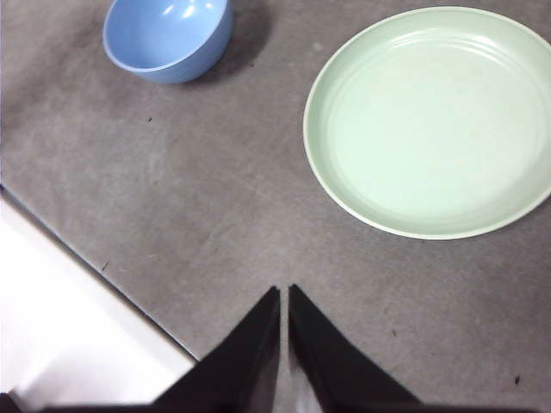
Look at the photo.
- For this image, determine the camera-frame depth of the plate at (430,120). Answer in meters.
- 0.324 m
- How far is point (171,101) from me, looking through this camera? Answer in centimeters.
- 41.0 cm
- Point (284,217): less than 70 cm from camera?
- Yes
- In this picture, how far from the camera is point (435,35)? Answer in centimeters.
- 34.7 cm
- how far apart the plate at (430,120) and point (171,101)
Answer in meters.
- 0.258 m
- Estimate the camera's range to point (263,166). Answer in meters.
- 0.357 m
